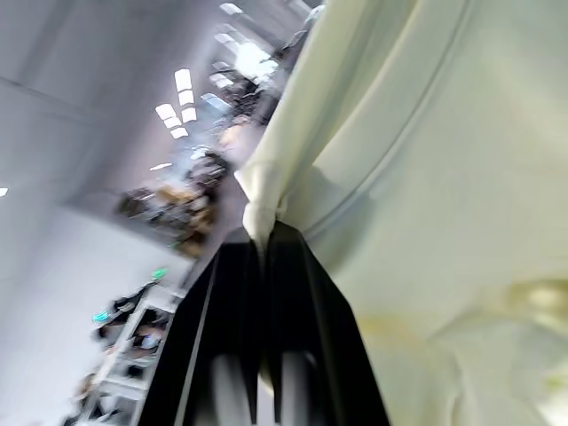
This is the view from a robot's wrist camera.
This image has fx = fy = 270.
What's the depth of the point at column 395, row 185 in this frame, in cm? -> It's 10.6 centimetres away.
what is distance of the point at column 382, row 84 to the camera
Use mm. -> I'd estimate 98 millimetres.
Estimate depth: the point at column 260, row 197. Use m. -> Its depth is about 0.082 metres.
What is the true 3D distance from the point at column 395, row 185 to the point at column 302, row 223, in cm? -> Just about 4.2 centimetres.
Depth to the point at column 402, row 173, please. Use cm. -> 10.6 centimetres from the camera.
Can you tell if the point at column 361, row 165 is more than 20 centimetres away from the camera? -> no
